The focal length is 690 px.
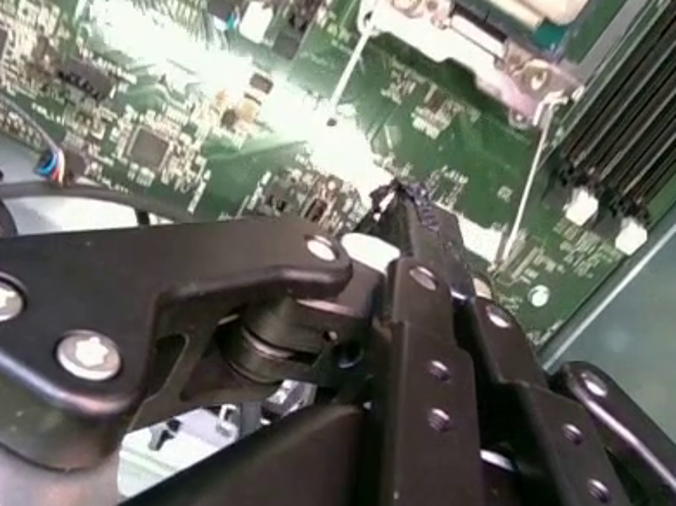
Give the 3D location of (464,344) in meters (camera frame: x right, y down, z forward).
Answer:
(0.022, 0.016, 0.120)

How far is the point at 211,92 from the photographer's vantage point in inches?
8.91

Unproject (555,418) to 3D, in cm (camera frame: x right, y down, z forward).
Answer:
(3.1, 2.4, 9.5)

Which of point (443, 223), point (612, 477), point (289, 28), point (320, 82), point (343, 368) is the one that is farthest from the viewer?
point (320, 82)

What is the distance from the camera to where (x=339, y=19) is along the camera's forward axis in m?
0.21

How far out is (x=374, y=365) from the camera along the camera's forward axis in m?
0.10

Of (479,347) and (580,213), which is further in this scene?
(580,213)

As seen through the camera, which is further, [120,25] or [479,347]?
[120,25]

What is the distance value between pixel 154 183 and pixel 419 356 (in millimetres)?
171

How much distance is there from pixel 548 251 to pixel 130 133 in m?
0.15

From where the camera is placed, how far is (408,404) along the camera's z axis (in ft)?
0.27

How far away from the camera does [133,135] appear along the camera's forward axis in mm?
235

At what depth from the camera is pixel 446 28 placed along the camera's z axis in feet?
0.67

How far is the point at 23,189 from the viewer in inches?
9.16

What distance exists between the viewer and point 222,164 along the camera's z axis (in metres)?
0.24

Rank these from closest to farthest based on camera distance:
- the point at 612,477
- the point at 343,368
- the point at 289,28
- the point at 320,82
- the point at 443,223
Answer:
1. the point at 612,477
2. the point at 343,368
3. the point at 443,223
4. the point at 289,28
5. the point at 320,82

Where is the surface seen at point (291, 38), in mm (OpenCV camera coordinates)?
(-13, -61, 197)

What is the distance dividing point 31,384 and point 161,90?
0.581ft

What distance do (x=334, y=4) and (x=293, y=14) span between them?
0.055 ft

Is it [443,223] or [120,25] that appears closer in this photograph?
[443,223]

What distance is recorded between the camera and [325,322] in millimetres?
110

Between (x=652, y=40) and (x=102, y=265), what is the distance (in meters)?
0.18

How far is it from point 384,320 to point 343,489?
0.04m
